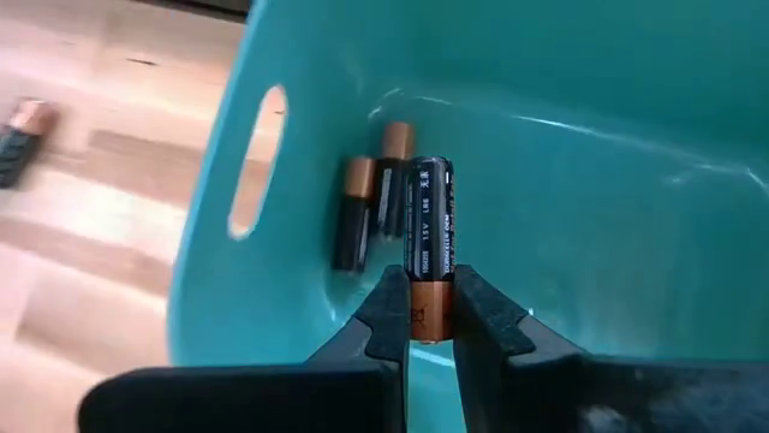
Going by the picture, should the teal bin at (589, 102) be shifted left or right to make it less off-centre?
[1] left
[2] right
1
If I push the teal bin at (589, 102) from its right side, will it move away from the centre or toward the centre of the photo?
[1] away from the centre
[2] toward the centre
2
